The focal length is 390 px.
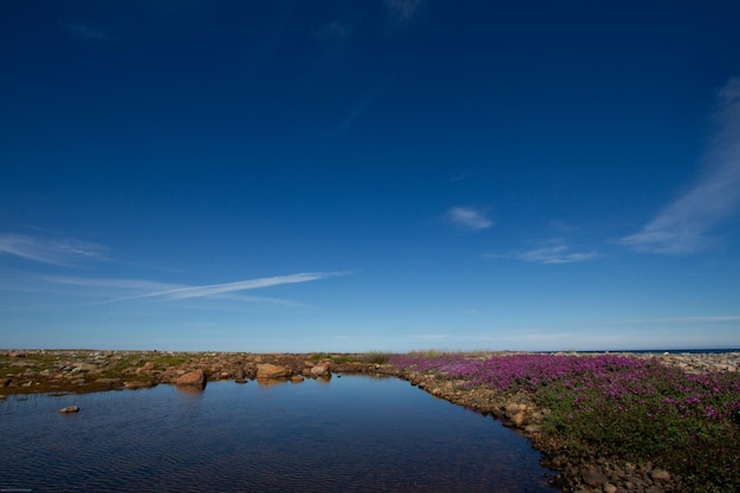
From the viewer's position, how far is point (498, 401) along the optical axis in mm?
23750

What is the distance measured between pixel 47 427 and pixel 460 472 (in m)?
18.9

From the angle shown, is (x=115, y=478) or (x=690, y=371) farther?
(x=690, y=371)

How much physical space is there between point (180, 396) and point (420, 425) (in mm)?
18729

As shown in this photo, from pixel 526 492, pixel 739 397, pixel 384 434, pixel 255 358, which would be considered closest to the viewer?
pixel 526 492

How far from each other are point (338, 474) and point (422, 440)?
5659 mm

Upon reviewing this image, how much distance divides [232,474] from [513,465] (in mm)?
9585

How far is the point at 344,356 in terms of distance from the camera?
76375 millimetres

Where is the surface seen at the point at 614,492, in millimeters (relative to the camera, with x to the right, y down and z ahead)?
(6504, 6551, 10523)

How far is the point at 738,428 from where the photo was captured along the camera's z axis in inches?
491

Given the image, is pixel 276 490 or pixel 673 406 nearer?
pixel 276 490

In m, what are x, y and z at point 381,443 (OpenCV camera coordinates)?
(0.48, 8.45, 16.91)

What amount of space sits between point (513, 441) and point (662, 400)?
5981 mm

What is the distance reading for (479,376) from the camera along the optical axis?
3011 cm

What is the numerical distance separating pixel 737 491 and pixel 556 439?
21.0 ft

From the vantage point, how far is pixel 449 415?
22.7m

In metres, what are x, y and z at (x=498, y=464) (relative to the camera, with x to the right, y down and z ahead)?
(4.56, 7.74, 14.05)

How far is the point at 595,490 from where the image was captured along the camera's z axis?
1095 centimetres

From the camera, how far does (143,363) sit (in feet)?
152

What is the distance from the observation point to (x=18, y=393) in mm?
27938

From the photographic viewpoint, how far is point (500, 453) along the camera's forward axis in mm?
15242

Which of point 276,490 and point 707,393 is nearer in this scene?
point 276,490

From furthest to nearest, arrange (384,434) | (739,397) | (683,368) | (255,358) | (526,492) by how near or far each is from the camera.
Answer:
(255,358), (683,368), (384,434), (739,397), (526,492)
